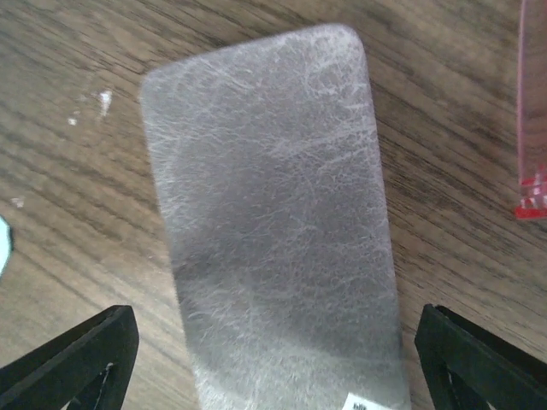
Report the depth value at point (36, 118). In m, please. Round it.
0.14 m
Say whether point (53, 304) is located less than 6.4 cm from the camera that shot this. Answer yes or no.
No
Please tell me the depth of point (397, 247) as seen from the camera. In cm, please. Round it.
12 cm
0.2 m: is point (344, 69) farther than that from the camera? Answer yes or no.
No
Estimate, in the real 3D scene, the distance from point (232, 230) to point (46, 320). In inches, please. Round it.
5 in
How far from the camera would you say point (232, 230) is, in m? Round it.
0.10 m
